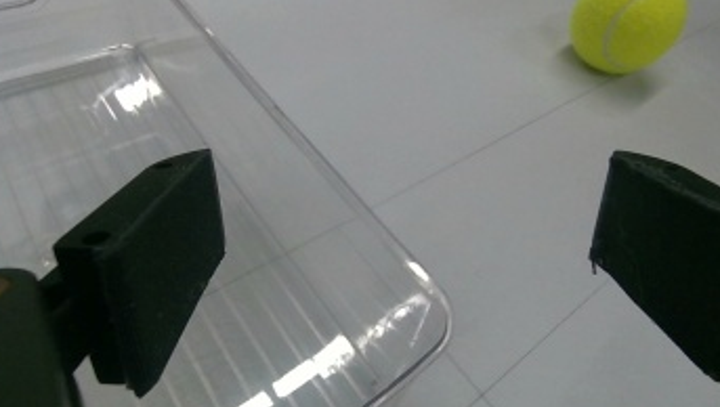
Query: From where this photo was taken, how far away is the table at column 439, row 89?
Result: Approx. 28.1 cm
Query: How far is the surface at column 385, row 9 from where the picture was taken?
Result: Approx. 33.6 cm
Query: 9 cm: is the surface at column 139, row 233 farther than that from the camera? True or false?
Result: False
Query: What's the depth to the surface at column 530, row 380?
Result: Approx. 16.7 cm
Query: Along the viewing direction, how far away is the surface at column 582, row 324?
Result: Approx. 18.5 cm
